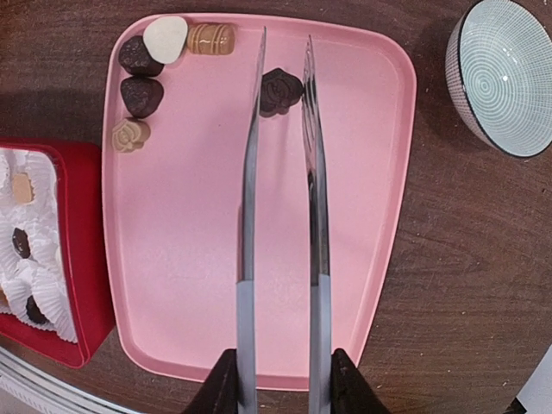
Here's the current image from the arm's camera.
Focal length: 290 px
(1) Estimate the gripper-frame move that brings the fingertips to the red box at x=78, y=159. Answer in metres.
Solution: 0.140m to the left, then 0.049m up, then 0.101m forward.
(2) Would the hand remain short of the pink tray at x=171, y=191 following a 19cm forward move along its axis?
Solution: No.
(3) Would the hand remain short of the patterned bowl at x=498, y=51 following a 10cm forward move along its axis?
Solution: Yes.
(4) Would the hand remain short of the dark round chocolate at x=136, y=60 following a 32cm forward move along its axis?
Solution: No.
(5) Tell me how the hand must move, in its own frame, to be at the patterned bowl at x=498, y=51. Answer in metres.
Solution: 0.171m to the right, then 0.133m up, then 0.137m forward.
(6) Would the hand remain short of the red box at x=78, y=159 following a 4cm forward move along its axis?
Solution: Yes.
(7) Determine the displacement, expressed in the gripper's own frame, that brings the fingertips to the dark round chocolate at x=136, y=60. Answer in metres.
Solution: 0.100m to the left, then 0.110m up, then 0.129m forward.
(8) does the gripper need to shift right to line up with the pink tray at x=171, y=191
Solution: No.
